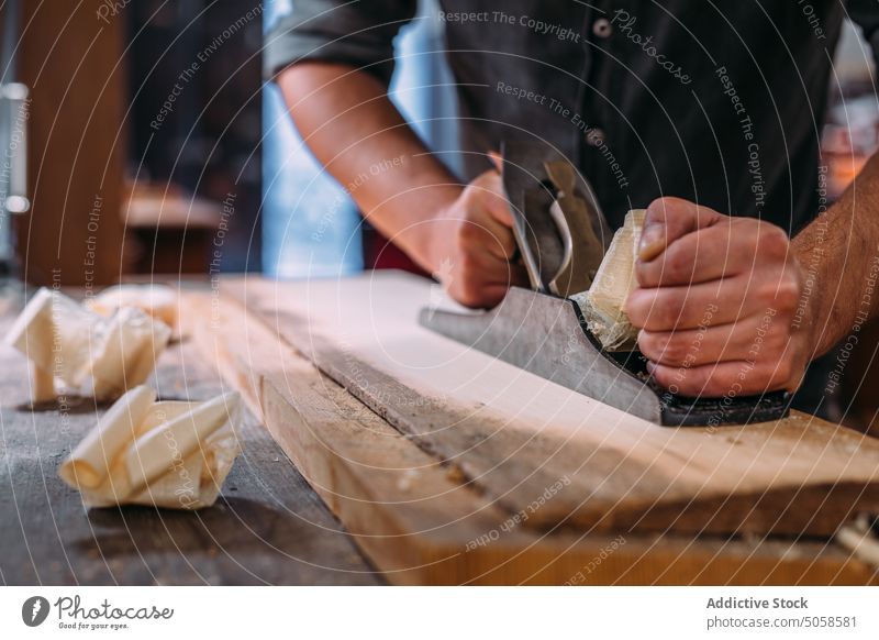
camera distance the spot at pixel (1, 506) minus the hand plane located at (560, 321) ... -0.14 meters.
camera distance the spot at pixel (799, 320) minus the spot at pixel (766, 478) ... 0.10 meters.
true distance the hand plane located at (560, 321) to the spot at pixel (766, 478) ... 0.19 meters.
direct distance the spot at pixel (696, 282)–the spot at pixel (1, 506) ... 0.37 meters.
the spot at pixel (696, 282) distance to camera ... 0.68 meters.
